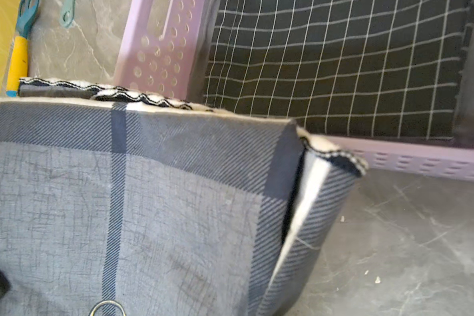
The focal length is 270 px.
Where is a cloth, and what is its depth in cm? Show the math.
Pixel: (337, 44)
Endpoints: (215, 30), (462, 46)
Size in the image = sqrt((462 - 215)^2 + (46 - 30)^2) = 248 px
Physical size: about 22.4 cm
Depth = focal length * physical size / size in the image = 270 * 22.4 / 248 = 24.4 cm
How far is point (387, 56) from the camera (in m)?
0.214
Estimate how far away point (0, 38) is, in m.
0.547
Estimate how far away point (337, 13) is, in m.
0.236
